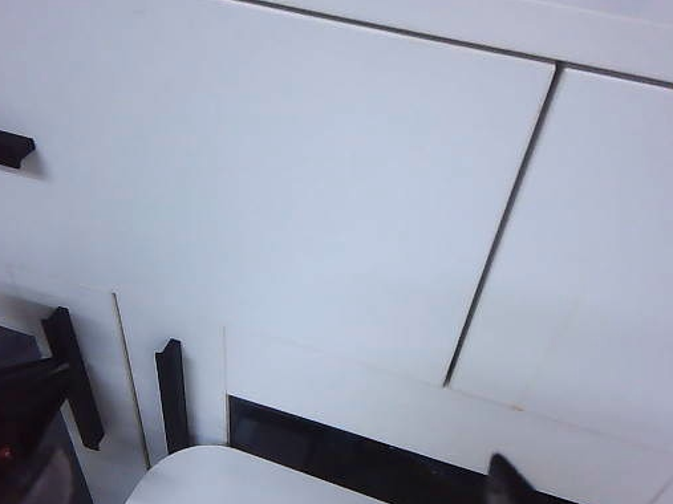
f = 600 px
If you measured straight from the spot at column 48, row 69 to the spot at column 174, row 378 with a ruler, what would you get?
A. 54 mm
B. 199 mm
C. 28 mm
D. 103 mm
B

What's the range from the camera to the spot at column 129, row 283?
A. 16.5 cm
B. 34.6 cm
B

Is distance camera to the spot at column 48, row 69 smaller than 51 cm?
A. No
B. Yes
B

